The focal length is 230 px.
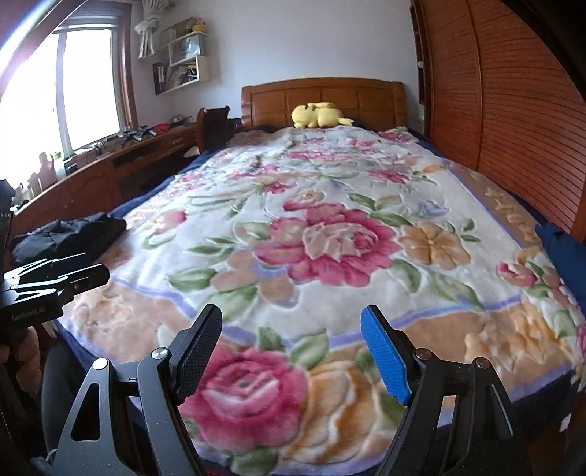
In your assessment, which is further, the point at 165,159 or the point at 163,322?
the point at 165,159

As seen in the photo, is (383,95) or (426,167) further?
(383,95)

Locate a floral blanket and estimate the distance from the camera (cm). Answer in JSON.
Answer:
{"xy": [322, 234], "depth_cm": 45.5}

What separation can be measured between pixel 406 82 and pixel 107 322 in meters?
2.349

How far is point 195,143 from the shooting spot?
1457 mm

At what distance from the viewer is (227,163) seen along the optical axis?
1020mm

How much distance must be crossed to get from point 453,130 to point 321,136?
820 mm

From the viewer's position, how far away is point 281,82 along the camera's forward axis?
1.527m

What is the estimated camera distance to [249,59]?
4.736ft

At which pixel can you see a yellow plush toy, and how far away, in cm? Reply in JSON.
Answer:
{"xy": [320, 114], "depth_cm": 146.0}

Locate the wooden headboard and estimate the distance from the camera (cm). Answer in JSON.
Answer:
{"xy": [366, 97], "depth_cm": 151.1}

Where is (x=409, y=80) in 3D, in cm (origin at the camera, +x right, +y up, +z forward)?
(101.4, 147.9, 138.7)

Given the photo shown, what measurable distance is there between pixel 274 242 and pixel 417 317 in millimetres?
297

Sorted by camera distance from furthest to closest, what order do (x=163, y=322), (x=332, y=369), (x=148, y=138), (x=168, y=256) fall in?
(x=148, y=138) → (x=168, y=256) → (x=163, y=322) → (x=332, y=369)

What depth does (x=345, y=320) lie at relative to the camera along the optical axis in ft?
0.928

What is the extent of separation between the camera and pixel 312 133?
137.8cm

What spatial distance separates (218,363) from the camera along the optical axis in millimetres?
239

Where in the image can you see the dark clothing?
(73,234)

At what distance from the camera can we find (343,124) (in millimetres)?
1495

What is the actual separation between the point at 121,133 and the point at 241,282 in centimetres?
208.5

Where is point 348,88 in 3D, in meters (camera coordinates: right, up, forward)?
(0.448, 1.329, 1.496)
